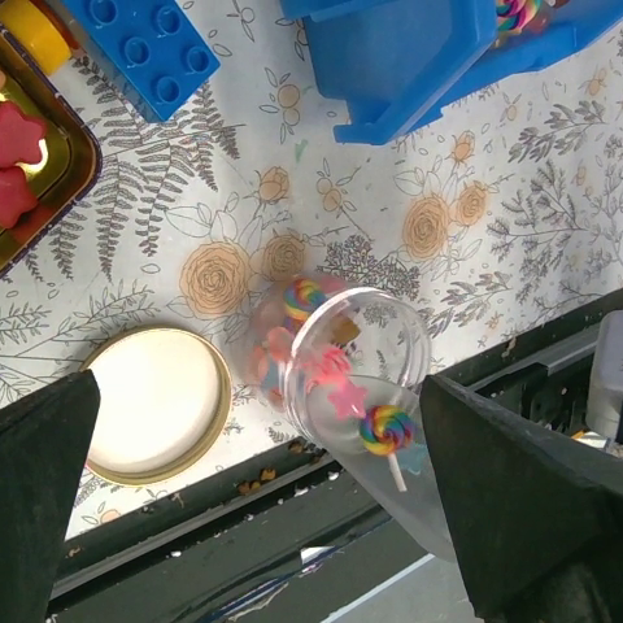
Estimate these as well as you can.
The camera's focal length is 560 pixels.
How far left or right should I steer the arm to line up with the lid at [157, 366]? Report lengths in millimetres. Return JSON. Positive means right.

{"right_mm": -51}

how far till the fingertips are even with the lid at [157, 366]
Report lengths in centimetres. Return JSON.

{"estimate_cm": 8.0}

